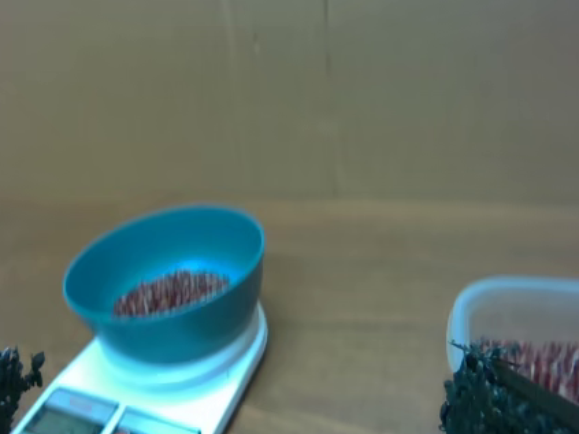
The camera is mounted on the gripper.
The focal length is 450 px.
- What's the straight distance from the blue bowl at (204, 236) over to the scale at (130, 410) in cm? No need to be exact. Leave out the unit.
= 17
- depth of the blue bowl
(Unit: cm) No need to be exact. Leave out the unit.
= 44
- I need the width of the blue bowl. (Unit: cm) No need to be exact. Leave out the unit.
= 16
